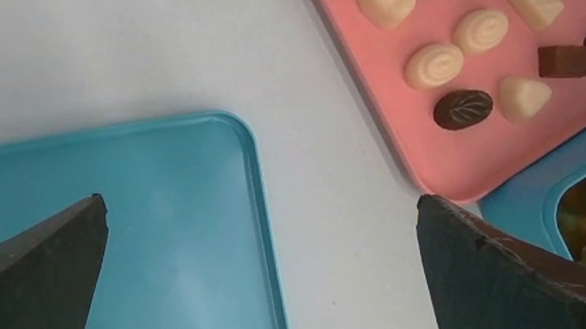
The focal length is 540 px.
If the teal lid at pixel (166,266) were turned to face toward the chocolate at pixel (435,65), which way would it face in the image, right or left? right
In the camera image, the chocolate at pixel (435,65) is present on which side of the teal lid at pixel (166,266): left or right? right
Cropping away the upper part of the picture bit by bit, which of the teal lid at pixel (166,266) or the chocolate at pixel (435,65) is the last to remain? the teal lid
